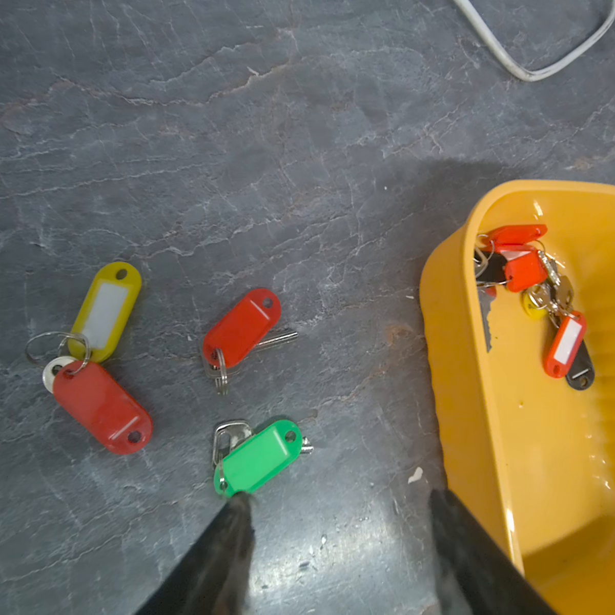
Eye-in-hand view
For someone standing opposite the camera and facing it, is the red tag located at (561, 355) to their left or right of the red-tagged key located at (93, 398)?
Left

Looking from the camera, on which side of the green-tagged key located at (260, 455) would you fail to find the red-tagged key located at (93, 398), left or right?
Right

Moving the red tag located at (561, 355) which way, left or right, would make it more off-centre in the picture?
Right

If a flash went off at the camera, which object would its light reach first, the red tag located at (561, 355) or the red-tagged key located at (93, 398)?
The red-tagged key

